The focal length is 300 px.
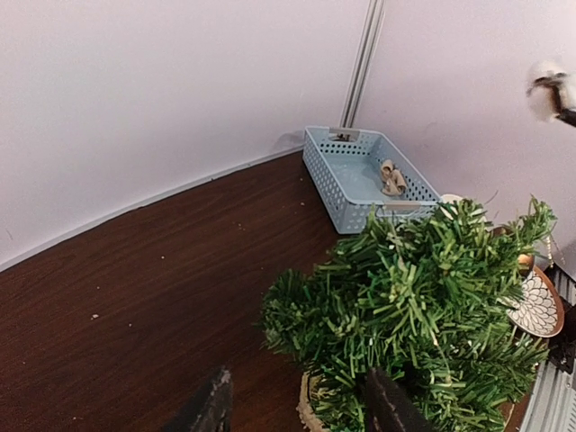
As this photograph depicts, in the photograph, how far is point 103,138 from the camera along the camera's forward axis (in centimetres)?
41.1

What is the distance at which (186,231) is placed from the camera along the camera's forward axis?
1.583 ft

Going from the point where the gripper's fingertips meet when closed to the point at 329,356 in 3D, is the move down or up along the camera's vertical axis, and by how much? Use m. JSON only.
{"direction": "down", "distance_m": 0.020}

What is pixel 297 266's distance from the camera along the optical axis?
0.465 meters

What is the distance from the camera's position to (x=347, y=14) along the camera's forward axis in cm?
62.0

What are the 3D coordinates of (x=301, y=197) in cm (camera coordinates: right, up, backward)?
(1.2, 5.6, -60.1)

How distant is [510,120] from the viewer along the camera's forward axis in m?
0.552

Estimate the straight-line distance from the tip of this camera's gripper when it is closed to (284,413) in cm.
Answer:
25.7

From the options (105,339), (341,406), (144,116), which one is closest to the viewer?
(341,406)

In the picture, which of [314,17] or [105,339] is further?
[314,17]

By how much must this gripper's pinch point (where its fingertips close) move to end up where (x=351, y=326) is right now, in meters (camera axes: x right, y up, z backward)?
(0.026, 0.004, -0.048)

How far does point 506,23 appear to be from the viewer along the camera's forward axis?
459mm

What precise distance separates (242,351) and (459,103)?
0.710 meters

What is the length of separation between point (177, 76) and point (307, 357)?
481 millimetres

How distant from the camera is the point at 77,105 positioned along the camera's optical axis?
34.9 cm

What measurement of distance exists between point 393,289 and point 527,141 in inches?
27.02

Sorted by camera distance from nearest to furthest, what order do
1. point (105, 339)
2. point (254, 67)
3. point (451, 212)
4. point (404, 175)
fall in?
point (451, 212), point (105, 339), point (254, 67), point (404, 175)

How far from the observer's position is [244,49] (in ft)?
1.654

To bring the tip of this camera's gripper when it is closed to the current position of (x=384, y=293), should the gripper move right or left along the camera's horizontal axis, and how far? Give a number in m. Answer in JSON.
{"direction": "right", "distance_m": 0.037}

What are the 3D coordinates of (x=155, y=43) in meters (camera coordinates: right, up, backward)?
(-0.222, 0.287, -0.382)

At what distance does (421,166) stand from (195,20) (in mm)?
654

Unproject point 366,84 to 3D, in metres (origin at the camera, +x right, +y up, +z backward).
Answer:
(0.204, 0.406, -0.788)

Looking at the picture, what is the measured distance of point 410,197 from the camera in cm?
61.8

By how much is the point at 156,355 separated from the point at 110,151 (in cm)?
33.6

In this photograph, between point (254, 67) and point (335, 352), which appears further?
point (254, 67)

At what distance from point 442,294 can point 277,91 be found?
23.90 inches
